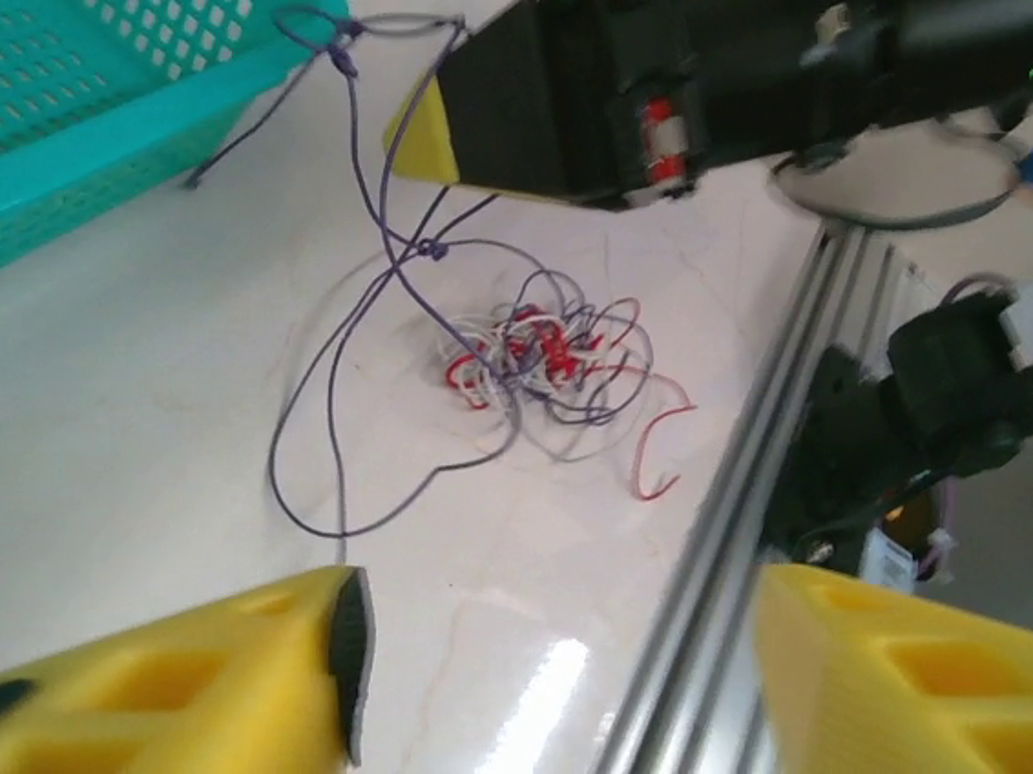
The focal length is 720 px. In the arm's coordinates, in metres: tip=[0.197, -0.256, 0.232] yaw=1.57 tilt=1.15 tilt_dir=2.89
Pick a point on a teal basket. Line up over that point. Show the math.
Teal basket: pixel (123, 42)
Spot straight below the gripper: (252, 764)
Error right in the picture ≈ -0.139 m
Error up in the picture ≈ 0.300 m
Picture right, in the arm's axes = (cos(yaw), sin(yaw)) = (cos(1.57), sin(1.57)) = (0.001, 1.000)
Picture up, in the arm's axes = (-sin(yaw), cos(yaw)) = (-1.000, 0.001)
Move = error right · picture right + error up · picture up = -0.139 · (0.001, 1.000) + 0.300 · (-1.000, 0.001) = (-0.300, -0.139) m
Target = tip + move = (0.197, -0.256) + (-0.300, -0.139) = (-0.103, -0.395) m
Distance to move = √((-0.300)² + (-0.139)²) = 0.331 m
Already lined up (within 0.02 m)? 0.331 ≥ 0.02, so no
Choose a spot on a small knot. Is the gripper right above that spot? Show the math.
Small knot: pixel (431, 249)
Spot straight below the gripper: (252, 764)
Error right in the picture ≈ 0.036 m
Error up in the picture ≈ 0.251 m
Picture right, in the arm's axes = (cos(yaw), sin(yaw)) = (cos(1.57), sin(1.57)) = (0.001, 1.000)
Picture up, in the arm's axes = (-sin(yaw), cos(yaw)) = (-1.000, 0.001)
Move = error right · picture right + error up · picture up = 0.036 · (0.001, 1.000) + 0.251 · (-1.000, 0.001) = (-0.251, 0.036) m
Target = tip + move = (0.197, -0.256) + (-0.251, 0.036) = (-0.054, -0.220) m
Distance to move = √((-0.251)² + 0.036²) = 0.254 m
Lined up (within 0.02 m)? 0.254 ≥ 0.02, so no
